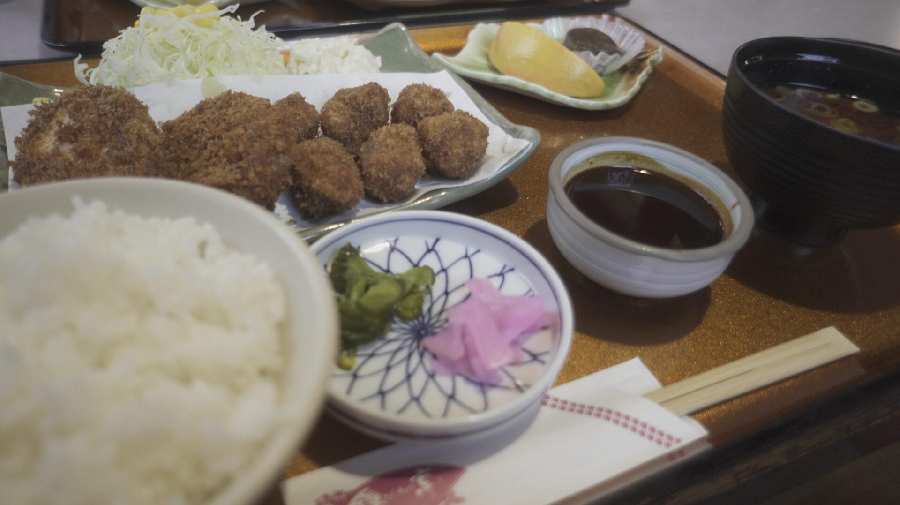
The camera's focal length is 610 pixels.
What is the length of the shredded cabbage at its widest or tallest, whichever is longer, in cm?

12.4cm

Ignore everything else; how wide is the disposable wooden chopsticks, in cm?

1.2cm

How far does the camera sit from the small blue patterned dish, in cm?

21.2cm

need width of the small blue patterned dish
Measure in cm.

8.9cm

